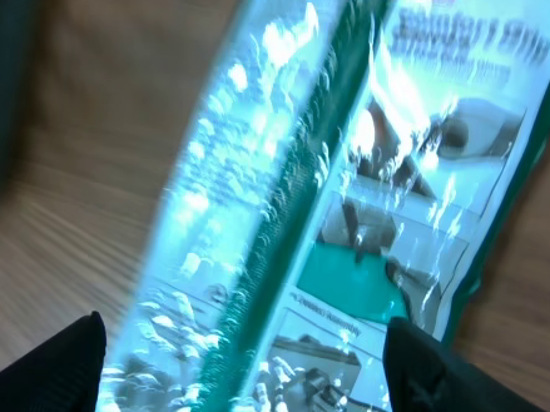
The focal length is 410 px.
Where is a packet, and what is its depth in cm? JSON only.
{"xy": [407, 143], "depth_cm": 14.3}
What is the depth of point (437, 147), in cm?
13.9
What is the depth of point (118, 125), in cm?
23.0
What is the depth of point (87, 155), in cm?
23.8
